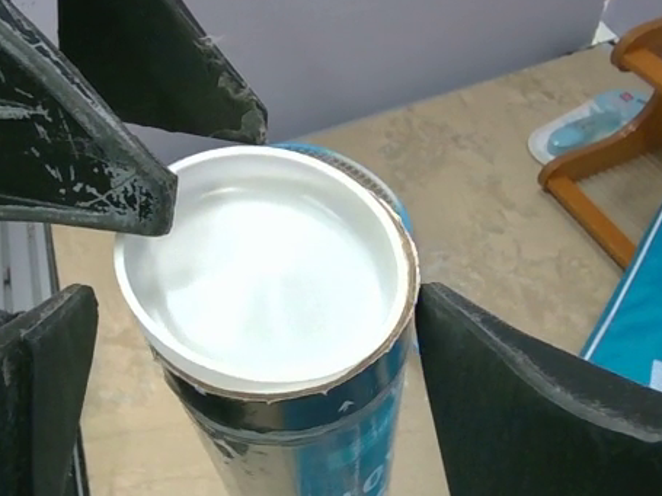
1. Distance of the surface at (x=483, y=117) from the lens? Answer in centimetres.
74.5 centimetres.
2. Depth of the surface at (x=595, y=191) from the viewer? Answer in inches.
26.3 inches.
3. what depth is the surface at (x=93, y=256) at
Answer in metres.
0.645 metres.
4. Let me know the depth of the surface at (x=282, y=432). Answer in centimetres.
14.0 centimetres.
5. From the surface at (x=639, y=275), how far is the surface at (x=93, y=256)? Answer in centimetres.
51.4 centimetres.
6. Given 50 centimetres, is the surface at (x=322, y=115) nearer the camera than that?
No.
